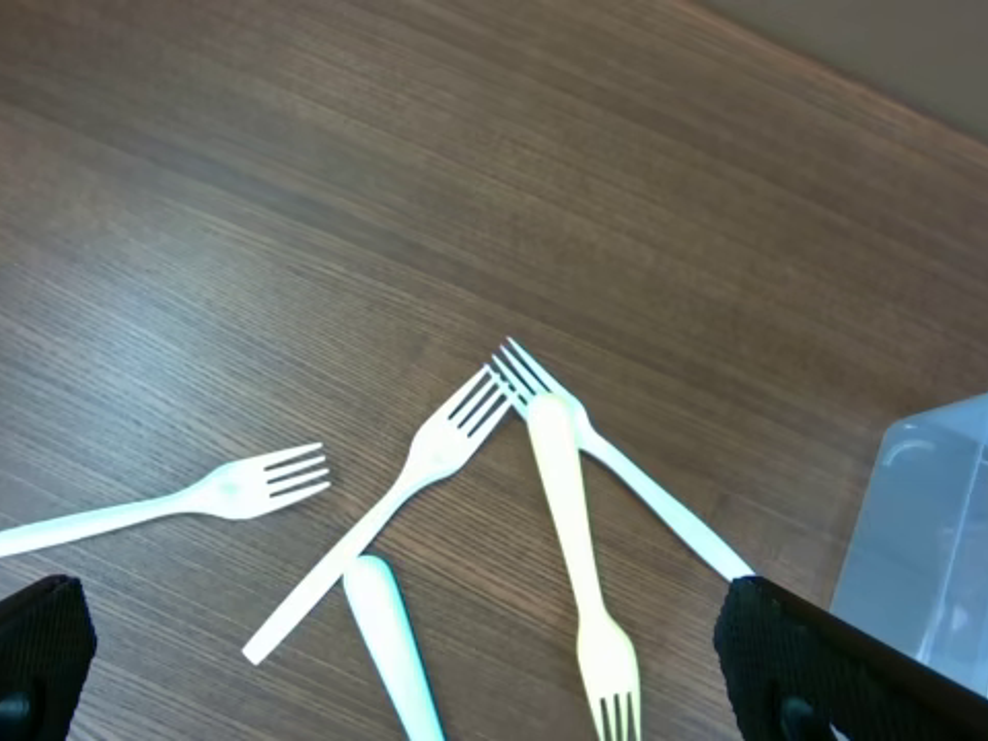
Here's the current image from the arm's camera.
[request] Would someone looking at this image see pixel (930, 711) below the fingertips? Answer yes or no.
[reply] yes
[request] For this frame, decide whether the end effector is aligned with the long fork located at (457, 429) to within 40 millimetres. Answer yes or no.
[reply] no
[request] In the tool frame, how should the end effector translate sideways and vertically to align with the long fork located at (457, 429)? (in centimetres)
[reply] 2.3 centimetres to the right, then 9.7 centimetres down
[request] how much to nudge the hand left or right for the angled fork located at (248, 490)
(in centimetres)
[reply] 7.5 centimetres to the left
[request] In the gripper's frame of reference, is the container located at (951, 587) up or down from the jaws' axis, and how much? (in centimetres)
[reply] 12.0 centimetres down
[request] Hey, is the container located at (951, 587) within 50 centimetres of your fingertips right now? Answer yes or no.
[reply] yes
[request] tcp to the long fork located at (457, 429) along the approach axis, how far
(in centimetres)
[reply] 21.1 centimetres
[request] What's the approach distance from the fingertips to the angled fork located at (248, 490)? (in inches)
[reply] 7.2 inches
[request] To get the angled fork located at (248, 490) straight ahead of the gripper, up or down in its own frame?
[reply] down
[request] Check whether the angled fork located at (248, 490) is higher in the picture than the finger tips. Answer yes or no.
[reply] yes
